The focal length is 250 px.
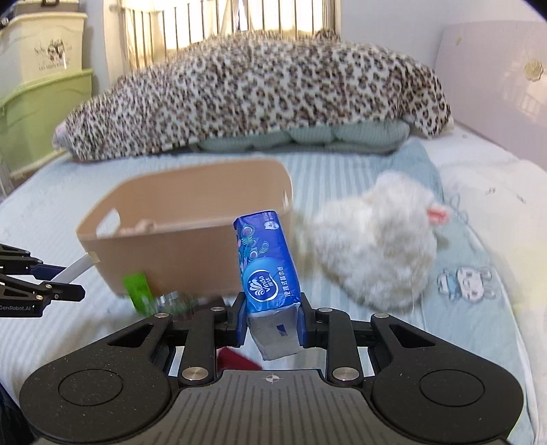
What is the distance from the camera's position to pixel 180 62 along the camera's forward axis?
27.38 inches

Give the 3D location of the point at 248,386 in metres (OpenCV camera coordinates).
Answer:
(-0.006, 0.035, 0.054)

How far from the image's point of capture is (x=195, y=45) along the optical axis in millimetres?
1239

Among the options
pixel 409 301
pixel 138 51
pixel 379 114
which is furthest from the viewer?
pixel 138 51

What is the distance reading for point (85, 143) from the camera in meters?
0.78

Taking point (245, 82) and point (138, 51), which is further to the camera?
point (138, 51)

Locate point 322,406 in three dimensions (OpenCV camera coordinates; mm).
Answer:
(11, 36, 47)

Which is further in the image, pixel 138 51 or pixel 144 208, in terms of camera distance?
pixel 138 51

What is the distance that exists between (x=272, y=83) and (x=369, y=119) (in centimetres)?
28.9

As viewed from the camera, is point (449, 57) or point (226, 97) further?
point (449, 57)

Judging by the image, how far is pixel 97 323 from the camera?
28.3 cm

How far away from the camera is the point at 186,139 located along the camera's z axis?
0.74 meters

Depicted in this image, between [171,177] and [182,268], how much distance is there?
211mm

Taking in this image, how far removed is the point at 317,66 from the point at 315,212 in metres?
0.45

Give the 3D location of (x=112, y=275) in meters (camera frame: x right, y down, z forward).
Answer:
(-0.216, 0.047, 0.295)

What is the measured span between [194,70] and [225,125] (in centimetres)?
22.1

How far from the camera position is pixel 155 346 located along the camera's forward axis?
68 mm

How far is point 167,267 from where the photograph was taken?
0.28m

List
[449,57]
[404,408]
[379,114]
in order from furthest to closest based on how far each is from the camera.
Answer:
[449,57] > [379,114] > [404,408]

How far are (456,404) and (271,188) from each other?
405 mm

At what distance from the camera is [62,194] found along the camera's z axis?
0.63 m

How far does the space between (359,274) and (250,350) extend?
0.15 metres

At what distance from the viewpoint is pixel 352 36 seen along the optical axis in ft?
3.15
